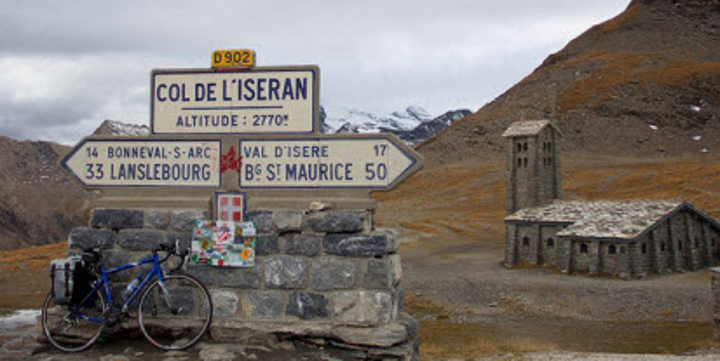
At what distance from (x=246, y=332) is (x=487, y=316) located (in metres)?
20.8

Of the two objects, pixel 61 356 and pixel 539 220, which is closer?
pixel 61 356

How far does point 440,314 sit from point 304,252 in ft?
67.4

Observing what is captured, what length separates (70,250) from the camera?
796 centimetres

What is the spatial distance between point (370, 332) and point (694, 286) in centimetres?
2706

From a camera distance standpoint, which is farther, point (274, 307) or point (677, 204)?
point (677, 204)

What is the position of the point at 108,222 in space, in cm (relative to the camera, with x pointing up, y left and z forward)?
(-47, 283, 802)

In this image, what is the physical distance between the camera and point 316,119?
7721 millimetres

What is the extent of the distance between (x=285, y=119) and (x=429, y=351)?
10.5 meters

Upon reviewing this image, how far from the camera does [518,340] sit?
2125cm

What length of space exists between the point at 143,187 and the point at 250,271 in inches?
65.9

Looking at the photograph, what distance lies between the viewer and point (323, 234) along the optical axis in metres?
7.42

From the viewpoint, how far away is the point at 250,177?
25.6 feet

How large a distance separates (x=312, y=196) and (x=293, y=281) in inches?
36.0

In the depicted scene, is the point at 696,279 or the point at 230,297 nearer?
the point at 230,297

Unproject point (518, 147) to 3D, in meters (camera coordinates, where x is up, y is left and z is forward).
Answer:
(2.05, -9.76, 44.23)

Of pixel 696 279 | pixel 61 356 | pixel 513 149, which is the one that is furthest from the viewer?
pixel 513 149

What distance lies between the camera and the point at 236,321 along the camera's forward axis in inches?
295

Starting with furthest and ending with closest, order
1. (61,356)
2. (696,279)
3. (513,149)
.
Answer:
(513,149) → (696,279) → (61,356)

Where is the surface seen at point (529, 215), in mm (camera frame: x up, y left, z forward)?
(-1856, -9044, 38590)

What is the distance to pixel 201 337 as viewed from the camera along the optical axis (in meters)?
7.52

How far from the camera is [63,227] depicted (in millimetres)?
64182

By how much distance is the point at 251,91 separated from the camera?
26.1ft
